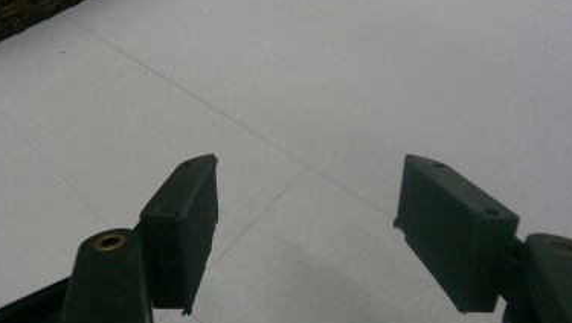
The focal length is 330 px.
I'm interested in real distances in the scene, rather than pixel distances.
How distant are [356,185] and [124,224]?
0.121 meters

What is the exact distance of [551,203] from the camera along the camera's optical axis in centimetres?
16.4

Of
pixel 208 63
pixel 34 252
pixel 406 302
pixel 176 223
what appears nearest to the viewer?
pixel 176 223

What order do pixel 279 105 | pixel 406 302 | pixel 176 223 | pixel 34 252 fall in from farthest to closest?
1. pixel 279 105
2. pixel 34 252
3. pixel 406 302
4. pixel 176 223

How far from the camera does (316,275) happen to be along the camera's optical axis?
14.7 cm

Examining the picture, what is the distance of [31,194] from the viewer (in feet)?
0.592

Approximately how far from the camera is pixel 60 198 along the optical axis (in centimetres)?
17.8

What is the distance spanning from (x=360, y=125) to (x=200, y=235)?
141 millimetres

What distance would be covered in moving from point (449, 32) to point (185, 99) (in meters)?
0.201

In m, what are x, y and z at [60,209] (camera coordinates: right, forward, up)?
(-0.121, 0.174, -0.026)

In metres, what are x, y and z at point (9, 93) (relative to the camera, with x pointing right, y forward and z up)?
(-0.200, 0.233, 0.049)

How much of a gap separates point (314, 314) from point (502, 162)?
0.424 feet

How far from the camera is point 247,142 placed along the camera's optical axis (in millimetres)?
196

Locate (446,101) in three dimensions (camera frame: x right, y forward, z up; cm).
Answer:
(10.0, 20.9, 3.8)

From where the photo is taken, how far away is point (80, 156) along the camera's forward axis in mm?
196

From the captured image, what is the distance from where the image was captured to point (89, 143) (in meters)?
0.202

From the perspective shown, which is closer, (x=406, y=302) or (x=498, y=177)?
(x=406, y=302)

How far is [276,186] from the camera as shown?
0.580 feet

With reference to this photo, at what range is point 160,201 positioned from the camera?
0.073m

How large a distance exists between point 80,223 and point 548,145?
255 millimetres

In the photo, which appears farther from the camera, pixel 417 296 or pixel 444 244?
pixel 417 296

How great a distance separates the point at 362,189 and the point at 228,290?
8.2 cm

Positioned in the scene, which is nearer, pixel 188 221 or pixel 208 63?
pixel 188 221
